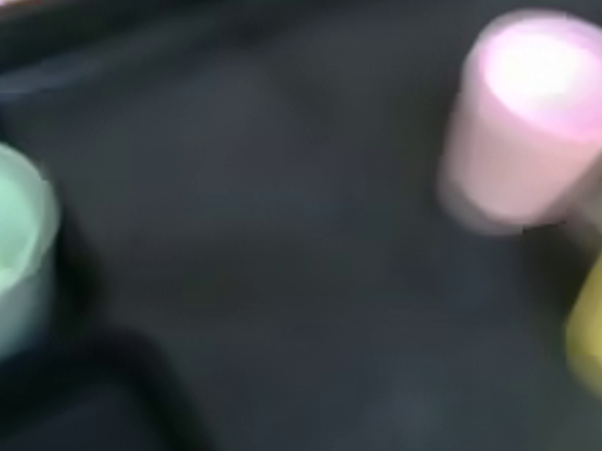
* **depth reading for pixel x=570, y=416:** 412 mm.
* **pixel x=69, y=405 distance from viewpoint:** 370 mm.
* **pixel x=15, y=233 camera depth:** 353 mm.
